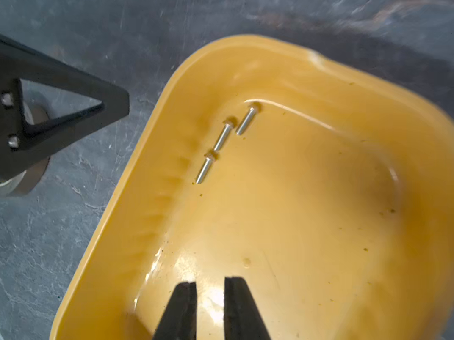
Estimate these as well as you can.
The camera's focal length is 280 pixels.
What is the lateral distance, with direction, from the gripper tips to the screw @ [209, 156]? left: 0.2 cm
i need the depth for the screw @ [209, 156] 21.9 cm
